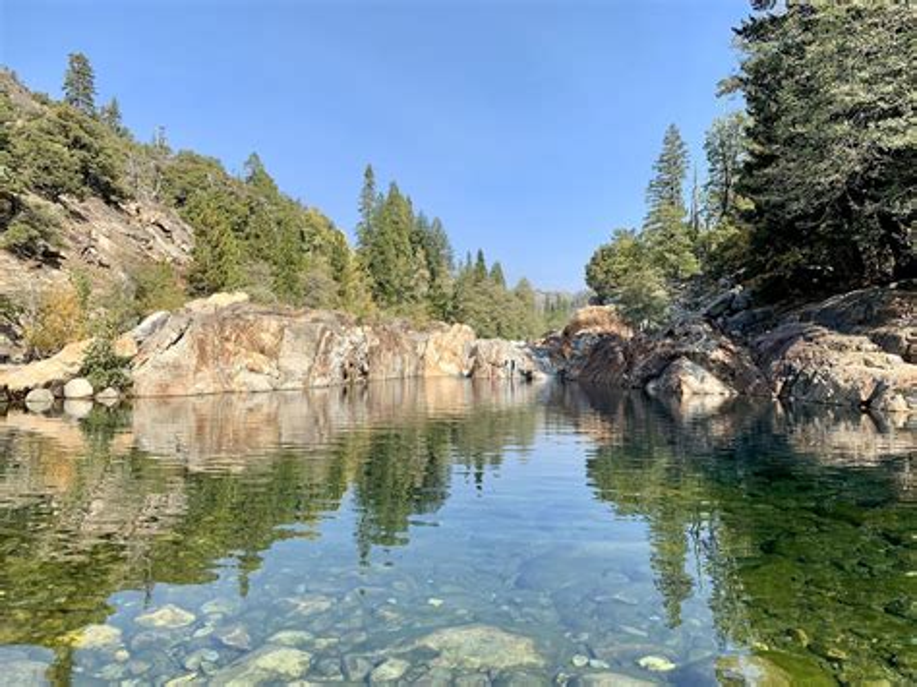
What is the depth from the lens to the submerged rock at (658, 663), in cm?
642.2
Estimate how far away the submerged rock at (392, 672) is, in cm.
632.4
